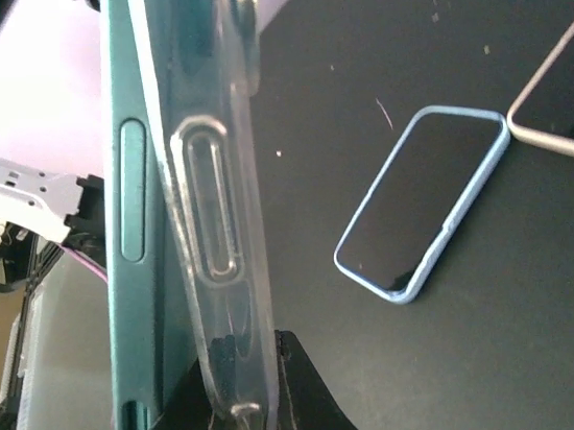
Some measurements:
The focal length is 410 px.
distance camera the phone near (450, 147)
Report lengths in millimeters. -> 301 millimeters
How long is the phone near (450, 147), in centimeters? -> 15.5 centimeters
